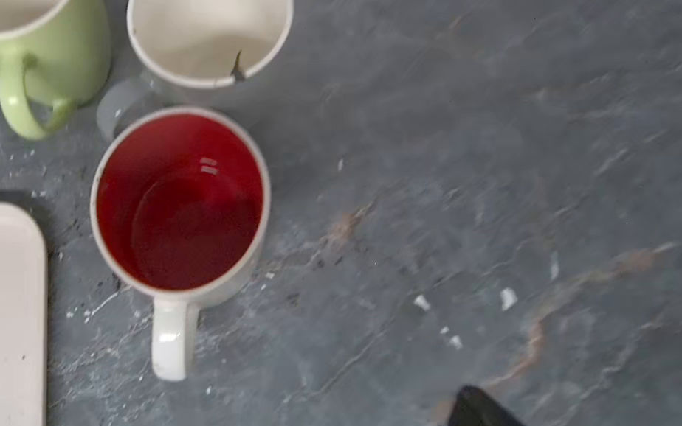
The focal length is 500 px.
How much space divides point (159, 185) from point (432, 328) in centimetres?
17.2

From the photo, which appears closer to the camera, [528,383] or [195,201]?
[195,201]

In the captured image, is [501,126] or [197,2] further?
[501,126]

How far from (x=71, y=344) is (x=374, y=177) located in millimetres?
204

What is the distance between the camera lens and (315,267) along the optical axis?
0.308 metres

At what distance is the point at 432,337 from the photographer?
312mm

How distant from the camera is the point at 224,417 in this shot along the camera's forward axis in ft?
0.919

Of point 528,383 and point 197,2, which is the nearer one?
point 197,2

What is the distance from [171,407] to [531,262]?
21.8 cm

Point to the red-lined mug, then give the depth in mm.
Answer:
(179,209), 292 mm

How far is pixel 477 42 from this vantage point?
0.365 metres

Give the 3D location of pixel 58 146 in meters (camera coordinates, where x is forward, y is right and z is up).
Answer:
(0.293, -0.185, 0.038)

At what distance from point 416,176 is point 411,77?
0.216 feet

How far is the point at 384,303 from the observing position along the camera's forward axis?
12.25 inches

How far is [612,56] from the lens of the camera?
37.8 centimetres

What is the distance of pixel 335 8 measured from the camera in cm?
35.4

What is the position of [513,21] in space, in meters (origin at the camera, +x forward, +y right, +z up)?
(0.373, 0.115, 0.127)

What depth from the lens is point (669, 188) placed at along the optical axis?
35.9cm
